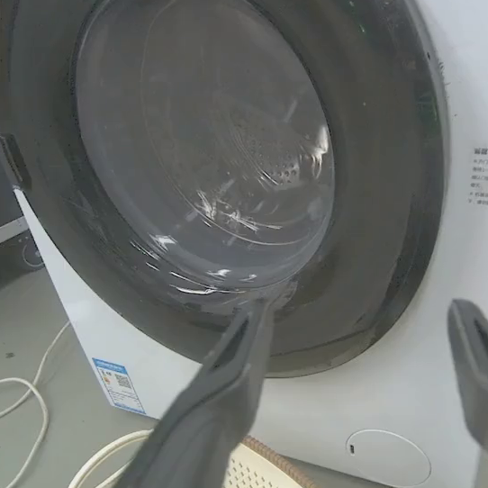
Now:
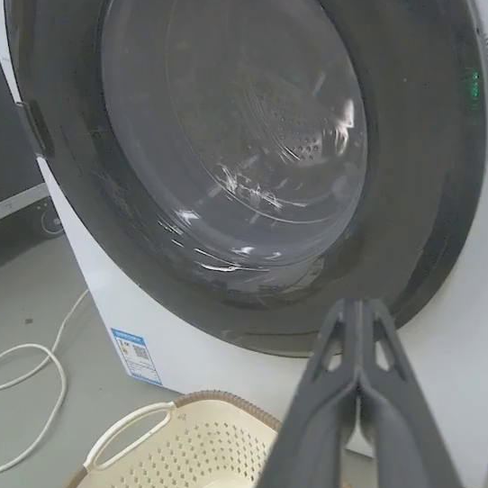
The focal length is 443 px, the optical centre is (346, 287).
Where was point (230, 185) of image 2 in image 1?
[207, 210]
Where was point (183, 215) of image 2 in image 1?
[159, 240]
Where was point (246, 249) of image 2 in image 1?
[222, 272]
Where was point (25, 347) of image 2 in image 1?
[6, 381]
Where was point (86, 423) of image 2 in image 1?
[68, 456]
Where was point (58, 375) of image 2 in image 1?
[40, 409]
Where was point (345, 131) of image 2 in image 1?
[320, 156]
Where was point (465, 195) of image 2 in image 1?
[428, 210]
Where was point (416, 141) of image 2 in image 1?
[379, 161]
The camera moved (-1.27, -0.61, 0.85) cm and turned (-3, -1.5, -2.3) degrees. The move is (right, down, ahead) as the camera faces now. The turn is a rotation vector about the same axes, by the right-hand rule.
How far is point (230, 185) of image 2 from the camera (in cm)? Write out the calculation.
In image 1: (207, 210)
Lens distortion: small
Without the rotation = (207, 210) rotated by (3, 1.5, 2.3) degrees = (222, 181)
Disparity in x = 222 - 230 = -8 px, too small to triangulate
Depth by eye ≈ 50.9 cm
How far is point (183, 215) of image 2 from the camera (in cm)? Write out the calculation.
In image 1: (159, 240)
Lens distortion: small
Without the rotation = (159, 240) rotated by (3, 1.5, 2.3) degrees = (174, 210)
Disparity in x = 174 - 183 = -9 px, too small to triangulate
Depth by eye ≈ 53.1 cm
